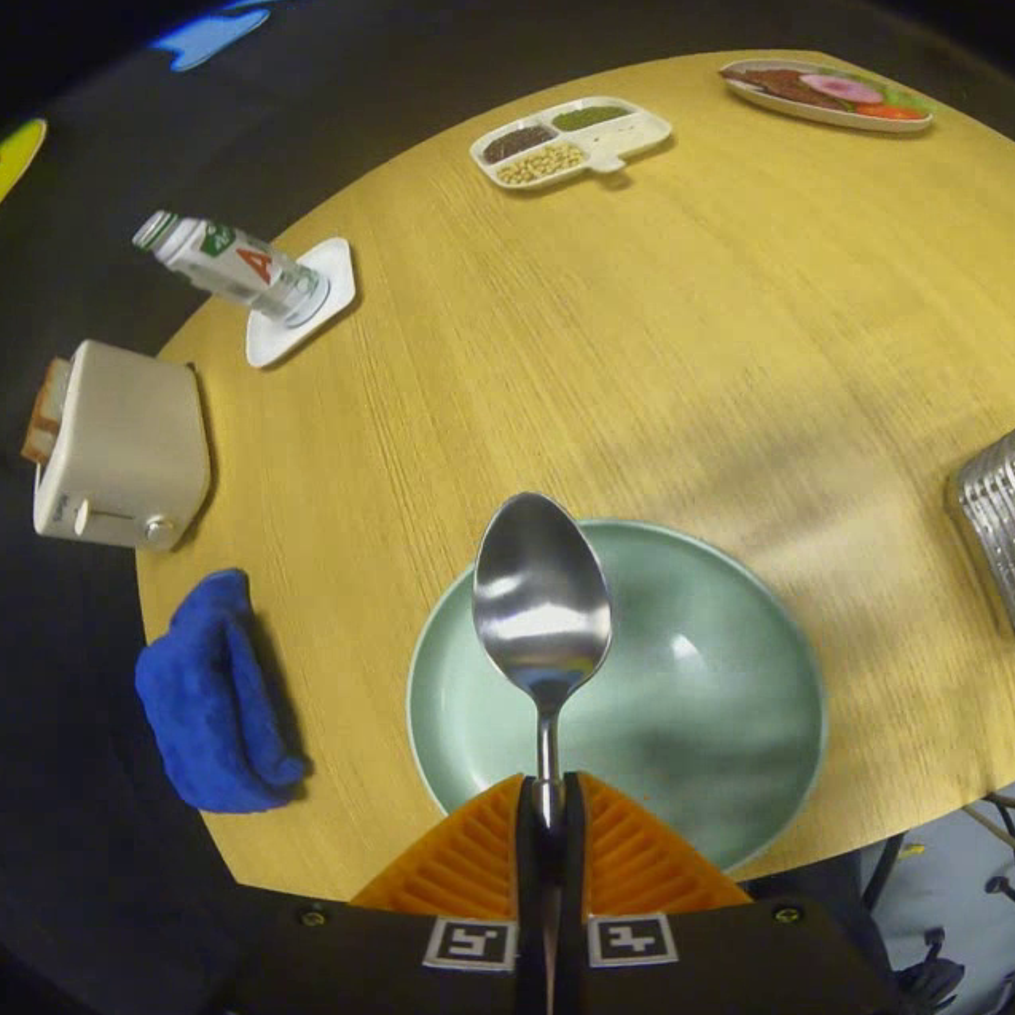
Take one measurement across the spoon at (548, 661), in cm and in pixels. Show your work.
Physical size ~ 3.2 cm
Opposite edges: (505, 677), (610, 641)
Size in the image = sqrt((610 - 505)**2 + (677 - 641)**2) = 111 px
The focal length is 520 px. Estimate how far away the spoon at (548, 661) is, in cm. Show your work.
Depth = focal length * physical size / size in the image = 520 * 3.2 / 111 = 15.0 cm
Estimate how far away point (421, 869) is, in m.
0.089
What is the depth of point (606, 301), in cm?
26.8
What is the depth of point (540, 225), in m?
0.296
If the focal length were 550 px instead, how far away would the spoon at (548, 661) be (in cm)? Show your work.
Depth = focal length * physical size / size in the image = 550 * 3.2 / 111 = 15.9 cm
